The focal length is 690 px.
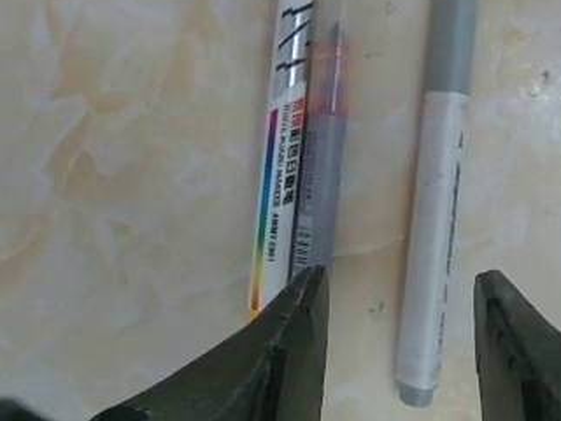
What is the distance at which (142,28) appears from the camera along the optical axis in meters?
0.20

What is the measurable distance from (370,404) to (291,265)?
0.167 ft

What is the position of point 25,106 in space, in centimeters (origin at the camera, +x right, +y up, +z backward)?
(-7.0, 2.9, -20.6)

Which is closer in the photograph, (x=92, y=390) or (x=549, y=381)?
(x=549, y=381)

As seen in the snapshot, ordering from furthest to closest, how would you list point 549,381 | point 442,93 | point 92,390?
point 92,390 → point 442,93 → point 549,381

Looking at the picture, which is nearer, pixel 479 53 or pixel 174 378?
pixel 174 378

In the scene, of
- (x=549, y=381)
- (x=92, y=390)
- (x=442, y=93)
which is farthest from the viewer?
(x=92, y=390)

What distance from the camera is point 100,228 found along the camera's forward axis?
8.18 inches

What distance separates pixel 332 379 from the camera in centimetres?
20.9

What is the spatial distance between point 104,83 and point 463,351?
0.433 feet

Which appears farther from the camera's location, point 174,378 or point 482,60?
point 482,60

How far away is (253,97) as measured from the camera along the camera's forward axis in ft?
0.66

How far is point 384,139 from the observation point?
0.20 m

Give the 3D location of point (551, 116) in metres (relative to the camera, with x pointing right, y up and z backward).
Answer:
(0.082, 0.029, -0.198)

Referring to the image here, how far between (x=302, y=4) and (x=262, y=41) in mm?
17

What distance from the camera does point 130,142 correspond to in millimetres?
205

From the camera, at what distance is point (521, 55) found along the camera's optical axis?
197mm

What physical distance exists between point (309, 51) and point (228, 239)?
0.194 feet

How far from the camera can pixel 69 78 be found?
0.670 ft

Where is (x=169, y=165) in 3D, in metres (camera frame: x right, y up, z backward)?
(-0.031, 0.013, -0.205)

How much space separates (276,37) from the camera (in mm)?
193

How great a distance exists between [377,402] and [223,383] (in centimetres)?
13.1

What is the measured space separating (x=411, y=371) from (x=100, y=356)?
3.57 inches
